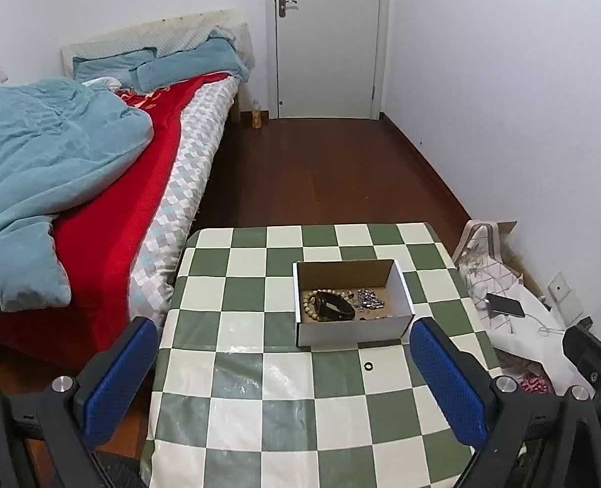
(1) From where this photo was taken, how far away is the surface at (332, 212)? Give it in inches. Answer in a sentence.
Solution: In camera coordinates, the surface at (332, 212) has a depth of 59 inches.
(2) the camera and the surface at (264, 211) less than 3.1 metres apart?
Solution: Yes.
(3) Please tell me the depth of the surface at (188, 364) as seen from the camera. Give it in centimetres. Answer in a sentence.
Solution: The distance between the lens and the surface at (188, 364) is 44 centimetres.
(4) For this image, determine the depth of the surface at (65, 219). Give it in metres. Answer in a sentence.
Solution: In camera coordinates, the surface at (65, 219) has a depth of 0.59 metres.
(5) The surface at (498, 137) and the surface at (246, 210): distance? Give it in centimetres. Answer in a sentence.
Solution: The segment joining the surface at (498, 137) and the surface at (246, 210) has a length of 123 centimetres.
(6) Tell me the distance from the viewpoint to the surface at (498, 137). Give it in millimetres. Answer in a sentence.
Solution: The surface at (498, 137) has a depth from the camera of 1063 millimetres.
